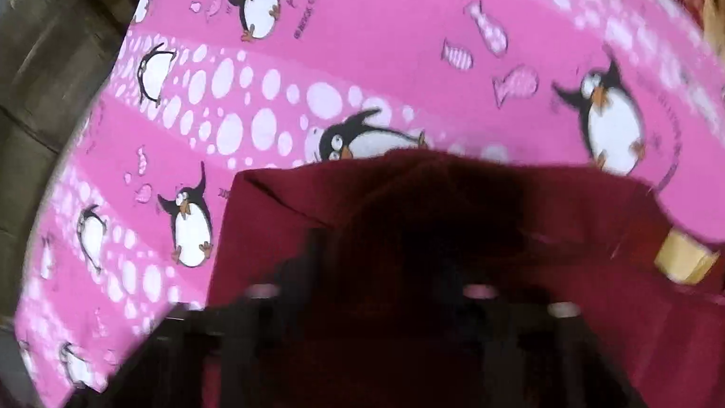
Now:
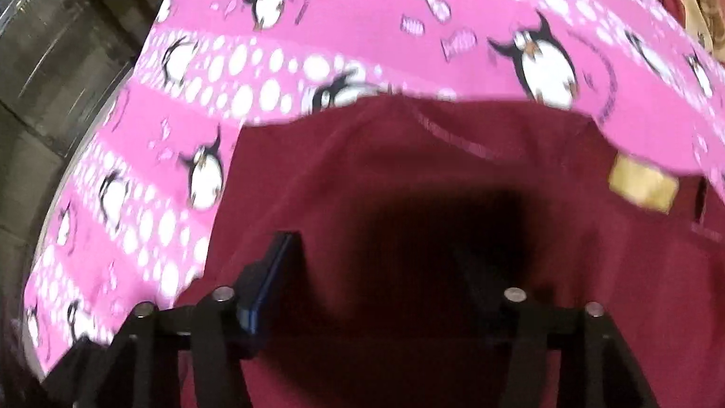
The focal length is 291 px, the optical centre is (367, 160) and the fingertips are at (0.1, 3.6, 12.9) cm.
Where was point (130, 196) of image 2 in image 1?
[109, 238]
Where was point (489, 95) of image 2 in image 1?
[548, 156]
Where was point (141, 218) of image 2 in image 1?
[123, 265]
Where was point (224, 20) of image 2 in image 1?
[206, 25]
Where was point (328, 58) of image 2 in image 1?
[341, 89]
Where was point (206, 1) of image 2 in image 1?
out of view
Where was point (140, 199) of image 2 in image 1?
[121, 243]
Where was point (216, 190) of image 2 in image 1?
[203, 247]
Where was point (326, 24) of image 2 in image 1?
[337, 41]
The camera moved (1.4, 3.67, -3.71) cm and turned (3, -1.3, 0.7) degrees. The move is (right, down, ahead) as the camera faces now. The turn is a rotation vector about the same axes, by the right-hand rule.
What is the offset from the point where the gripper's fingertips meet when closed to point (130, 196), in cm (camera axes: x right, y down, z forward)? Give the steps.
Match in image 1: (109, 238)
Lens distortion: too large to triangulate
Depth by eye ~ 18.4 cm
Right of the camera ~ -19.9 cm
Down from the camera ~ 3.0 cm
Offset = (right, down, depth) - fingertips = (-19.9, 3.0, 18.4) - (0.1, 3.6, 12.9) = (-20.0, -0.6, 5.5) cm
If I closed now, would that point be between the fingertips? no
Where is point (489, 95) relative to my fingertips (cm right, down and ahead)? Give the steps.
Match in image 1: (548, 156)
Lens distortion: large, but it mostly cancels out here
Without the rotation = (548, 156) rotated by (-3, 1.3, -0.7) degrees = (557, 169)
Shift in y = 169 - 95 = 74 px
Pixels from centre = 169 - 160 = 9 px
Depth = (focal length * move down - pixels from centre * move ahead) / shift = (291 * 3.67 - 9 * (-3.71)) / 74 = (1067.97 - (-33.39)) / 74 = 1101.36 / 74 = 14.9 cm
Right of the camera ~ 6.8 cm
Down from the camera ~ -3.6 cm
Offset = (right, down, depth) - fingertips = (6.8, -3.6, 14.9) - (0.1, 3.6, 12.9) = (6.7, -7.2, 2.0) cm
If I closed now, would that point be between the fingertips? no
